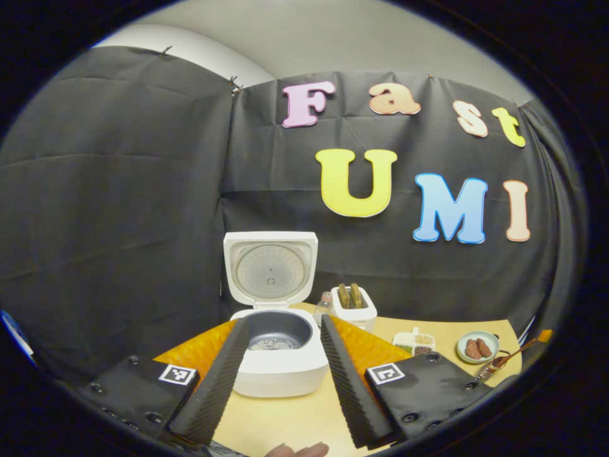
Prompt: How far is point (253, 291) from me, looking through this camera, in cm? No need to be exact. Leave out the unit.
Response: 60

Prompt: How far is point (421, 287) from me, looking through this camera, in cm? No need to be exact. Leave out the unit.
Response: 79

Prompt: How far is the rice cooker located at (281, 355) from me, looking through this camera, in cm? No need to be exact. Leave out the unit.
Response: 35

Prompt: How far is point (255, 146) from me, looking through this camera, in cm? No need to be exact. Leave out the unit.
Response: 104

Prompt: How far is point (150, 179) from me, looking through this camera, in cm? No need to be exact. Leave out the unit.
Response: 66

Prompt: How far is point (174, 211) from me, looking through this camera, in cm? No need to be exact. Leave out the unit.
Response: 80

